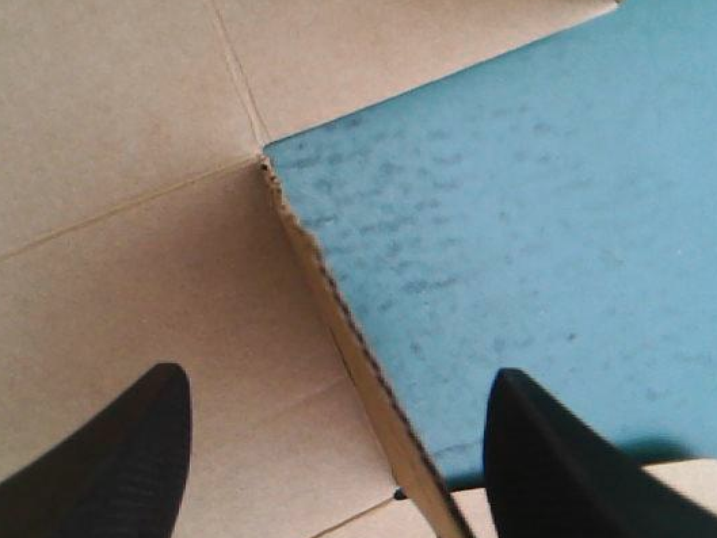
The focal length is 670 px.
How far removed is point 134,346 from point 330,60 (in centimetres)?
8.9

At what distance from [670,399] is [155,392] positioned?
166 mm

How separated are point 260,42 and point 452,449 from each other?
0.123 meters

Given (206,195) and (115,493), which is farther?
(206,195)

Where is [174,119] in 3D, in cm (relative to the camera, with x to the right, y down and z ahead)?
(-4.6, -3.7, 16.5)

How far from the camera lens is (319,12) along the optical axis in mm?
172

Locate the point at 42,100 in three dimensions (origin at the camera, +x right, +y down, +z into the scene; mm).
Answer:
(-75, -40, 156)

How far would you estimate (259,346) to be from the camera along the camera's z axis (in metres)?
0.176

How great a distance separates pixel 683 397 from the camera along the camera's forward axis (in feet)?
0.695

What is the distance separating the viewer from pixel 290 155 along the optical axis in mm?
173

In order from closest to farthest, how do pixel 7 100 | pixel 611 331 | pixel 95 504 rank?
1. pixel 95 504
2. pixel 7 100
3. pixel 611 331

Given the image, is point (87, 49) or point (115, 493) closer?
point (115, 493)

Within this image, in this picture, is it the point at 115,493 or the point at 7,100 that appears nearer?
the point at 115,493

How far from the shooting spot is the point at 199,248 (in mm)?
169

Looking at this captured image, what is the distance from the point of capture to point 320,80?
0.568 ft

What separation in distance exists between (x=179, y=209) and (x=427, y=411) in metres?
0.087

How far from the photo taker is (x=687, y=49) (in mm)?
201

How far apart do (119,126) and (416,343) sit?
0.317 feet

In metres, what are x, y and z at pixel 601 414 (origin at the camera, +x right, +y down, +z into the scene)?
(0.072, 0.043, 0.205)

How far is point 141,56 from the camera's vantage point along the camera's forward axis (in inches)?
6.34

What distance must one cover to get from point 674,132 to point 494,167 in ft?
0.192

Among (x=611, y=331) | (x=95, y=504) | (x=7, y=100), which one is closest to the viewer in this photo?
(x=95, y=504)

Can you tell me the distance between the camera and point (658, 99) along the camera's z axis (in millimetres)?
201
